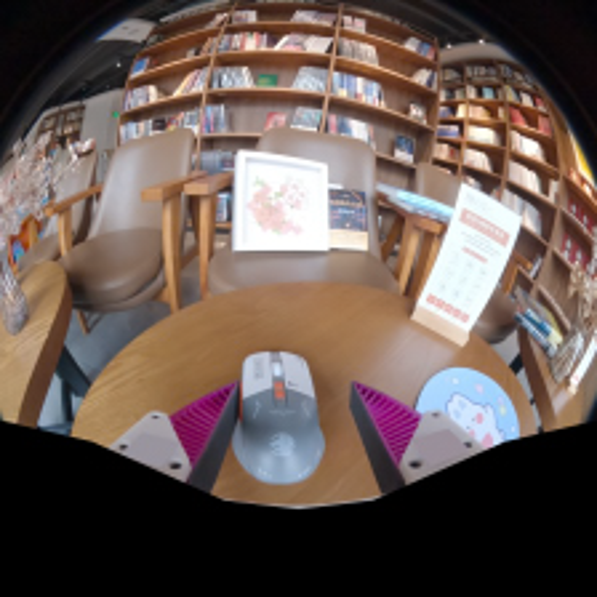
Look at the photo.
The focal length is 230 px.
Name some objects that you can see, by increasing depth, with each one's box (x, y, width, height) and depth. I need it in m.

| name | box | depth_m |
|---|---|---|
| white menu sign | [413, 184, 107, 160] | 0.228 |
| brown leather armchair | [413, 163, 104, 181] | 0.542 |
| brown leather armchair | [48, 128, 155, 184] | 0.566 |
| white picture frame | [232, 149, 98, 102] | 0.632 |
| dark blue book | [328, 189, 40, 62] | 0.720 |
| brown leather armchair | [184, 128, 213, 170] | 0.740 |
| dark blue book | [394, 136, 22, 27] | 1.397 |

